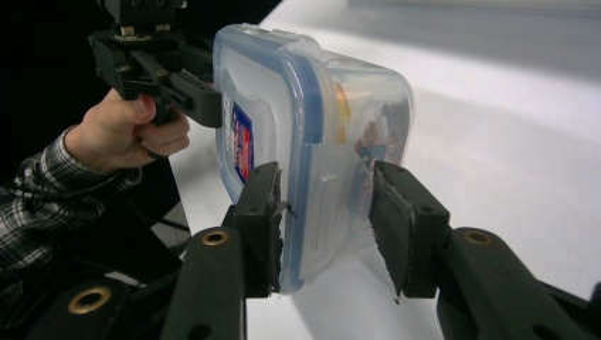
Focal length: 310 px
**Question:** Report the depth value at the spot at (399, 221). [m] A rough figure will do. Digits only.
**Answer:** 0.08

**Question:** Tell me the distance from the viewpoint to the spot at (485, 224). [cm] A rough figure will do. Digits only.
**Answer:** 15

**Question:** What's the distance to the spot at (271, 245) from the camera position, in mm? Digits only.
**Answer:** 77

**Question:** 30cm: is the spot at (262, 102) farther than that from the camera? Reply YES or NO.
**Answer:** NO

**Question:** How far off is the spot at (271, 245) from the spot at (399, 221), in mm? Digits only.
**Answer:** 34

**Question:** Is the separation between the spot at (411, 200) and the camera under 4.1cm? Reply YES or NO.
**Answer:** NO

